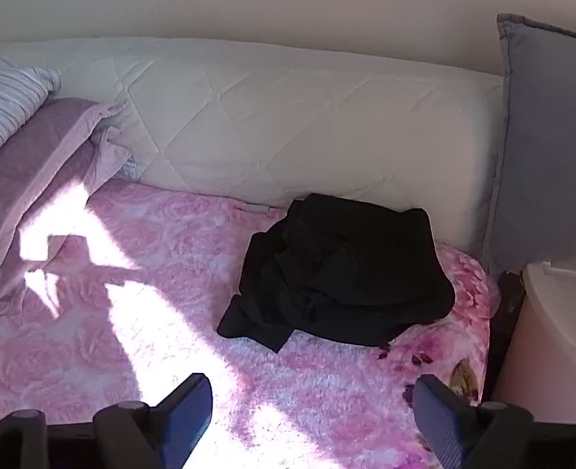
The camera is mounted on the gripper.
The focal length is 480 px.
Tell me which of point (x=135, y=146) and point (x=297, y=83) sits nearer to the lens. Point (x=297, y=83).
what depth is the crumpled black garment @ (x=343, y=273) at
[m] Around 0.682m.
Is a white padded headboard in the frame? (Y/N) Y.
Estimate the distance that separates point (x=466, y=272) and the pink floral bedspread @ (x=77, y=358). [m] Around 0.676m.
